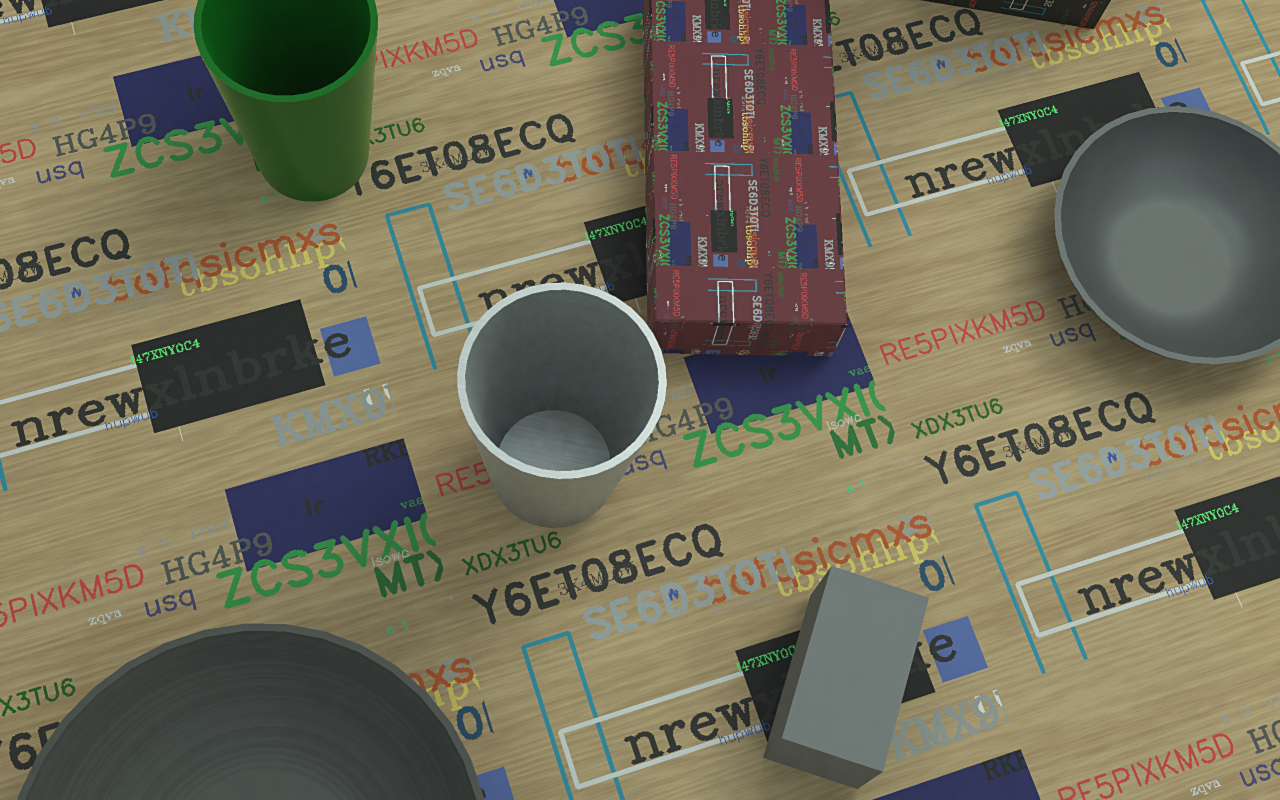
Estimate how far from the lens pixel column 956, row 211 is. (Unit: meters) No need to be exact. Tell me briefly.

0.85 meters, roughly.

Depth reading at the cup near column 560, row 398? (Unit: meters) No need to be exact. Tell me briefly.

Around 0.79 meters.

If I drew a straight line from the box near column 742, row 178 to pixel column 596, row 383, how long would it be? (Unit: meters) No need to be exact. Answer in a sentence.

It comes to 0.12 meters.

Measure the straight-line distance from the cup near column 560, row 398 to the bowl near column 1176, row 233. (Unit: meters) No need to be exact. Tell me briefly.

0.31 meters or so.

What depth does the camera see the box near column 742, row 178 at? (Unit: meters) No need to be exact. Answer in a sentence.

That's 0.80 meters.

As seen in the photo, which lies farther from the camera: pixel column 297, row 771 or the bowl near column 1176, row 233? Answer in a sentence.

It would be the bowl near column 1176, row 233.

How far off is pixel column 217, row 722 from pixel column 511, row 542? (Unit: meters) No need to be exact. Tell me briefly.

Approximately 0.14 meters.

